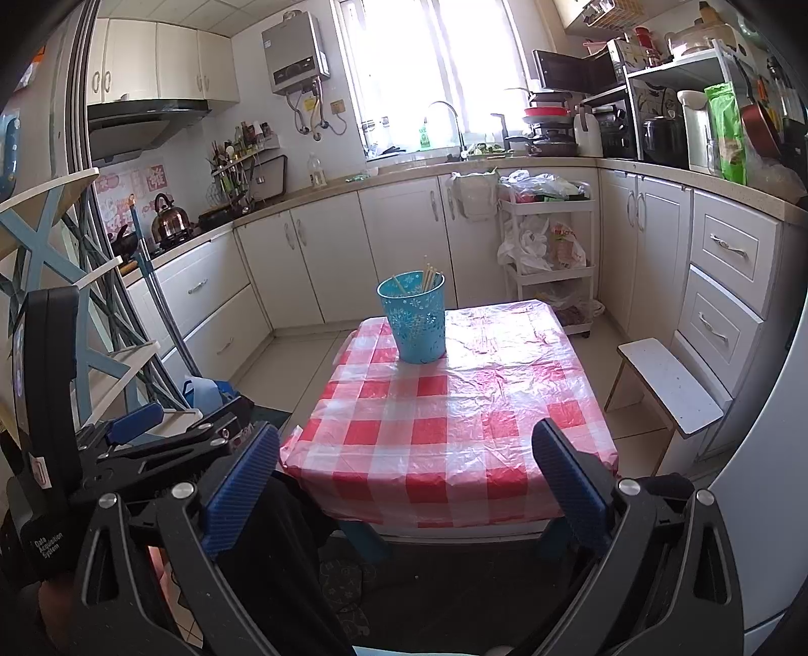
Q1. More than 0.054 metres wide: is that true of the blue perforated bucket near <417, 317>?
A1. yes

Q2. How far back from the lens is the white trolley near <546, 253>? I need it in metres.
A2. 1.167 metres

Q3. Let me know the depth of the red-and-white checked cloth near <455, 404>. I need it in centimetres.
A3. 52.1 centimetres

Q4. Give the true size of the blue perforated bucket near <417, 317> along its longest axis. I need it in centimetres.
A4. 20.1 centimetres

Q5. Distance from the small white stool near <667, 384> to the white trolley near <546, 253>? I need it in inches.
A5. 29.4 inches

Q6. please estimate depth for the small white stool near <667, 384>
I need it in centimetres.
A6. 60.3 centimetres

